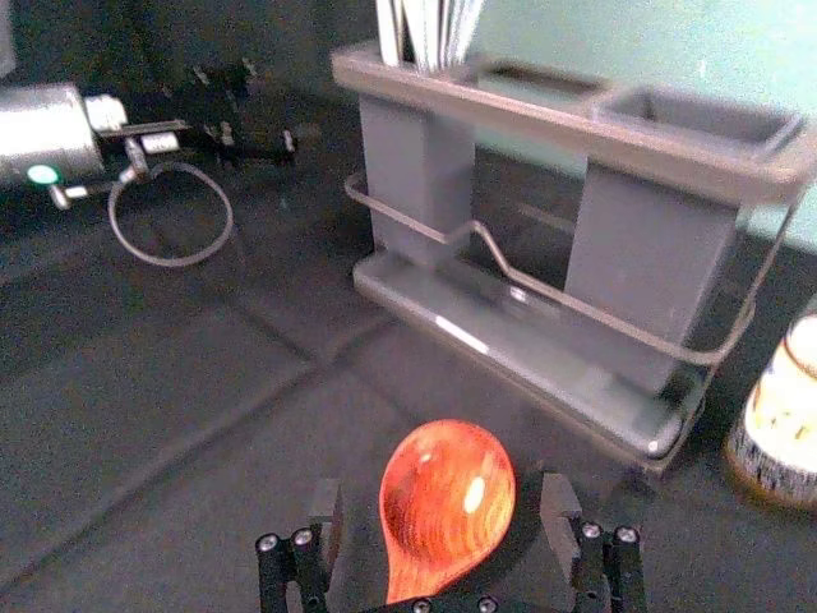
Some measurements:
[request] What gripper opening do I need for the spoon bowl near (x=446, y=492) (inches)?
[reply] 2.4
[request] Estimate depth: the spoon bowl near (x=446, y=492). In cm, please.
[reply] 23.1
